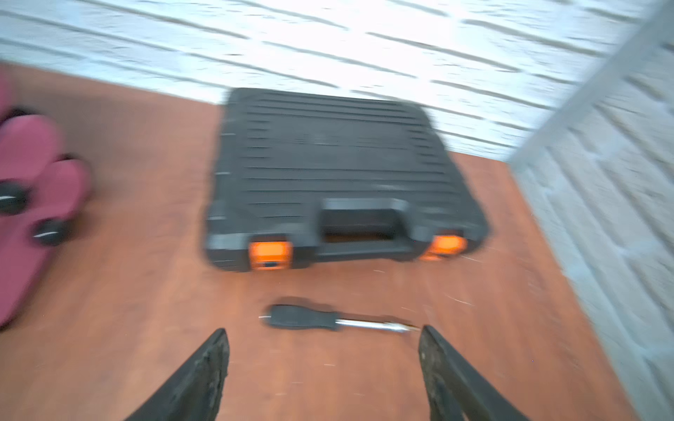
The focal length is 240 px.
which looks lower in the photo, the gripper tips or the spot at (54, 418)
The spot at (54, 418) is lower in the photo.

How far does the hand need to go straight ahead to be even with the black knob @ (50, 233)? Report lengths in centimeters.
Estimated 14.8cm.

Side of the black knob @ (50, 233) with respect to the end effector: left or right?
Left, no doubt.

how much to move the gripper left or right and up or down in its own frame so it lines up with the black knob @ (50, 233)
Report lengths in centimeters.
Move 29.4cm left and 4.8cm down.

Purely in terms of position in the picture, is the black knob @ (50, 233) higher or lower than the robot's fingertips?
The black knob @ (50, 233) is higher in the picture.

